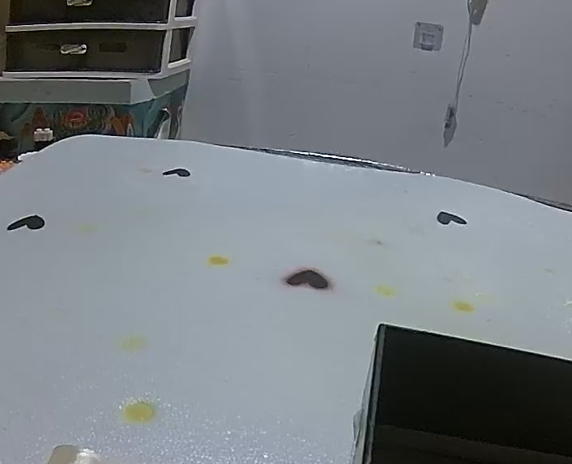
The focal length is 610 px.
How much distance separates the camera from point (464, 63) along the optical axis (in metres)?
1.158

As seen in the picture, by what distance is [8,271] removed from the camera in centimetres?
35.4

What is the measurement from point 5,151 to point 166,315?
839 millimetres

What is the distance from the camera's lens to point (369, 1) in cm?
114.5

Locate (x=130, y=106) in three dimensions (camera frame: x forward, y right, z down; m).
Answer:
(0.982, -0.259, -0.218)

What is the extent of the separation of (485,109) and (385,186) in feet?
2.328

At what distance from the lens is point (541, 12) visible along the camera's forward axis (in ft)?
3.568

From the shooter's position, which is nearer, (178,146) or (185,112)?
(178,146)

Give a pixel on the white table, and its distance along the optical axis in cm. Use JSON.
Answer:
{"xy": [113, 316], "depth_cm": 31.8}

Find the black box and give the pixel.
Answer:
(368, 436)

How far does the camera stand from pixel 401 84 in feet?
3.916

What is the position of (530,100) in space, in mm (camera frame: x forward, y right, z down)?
(1156, 485, -291)

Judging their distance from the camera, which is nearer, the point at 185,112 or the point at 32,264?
the point at 32,264

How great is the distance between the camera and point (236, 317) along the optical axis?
330 millimetres

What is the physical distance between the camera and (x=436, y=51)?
1.159m

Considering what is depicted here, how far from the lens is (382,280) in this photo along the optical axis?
0.393 meters

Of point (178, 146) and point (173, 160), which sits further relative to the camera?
point (178, 146)

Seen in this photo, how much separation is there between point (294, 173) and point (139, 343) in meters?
0.316

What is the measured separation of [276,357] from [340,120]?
989mm
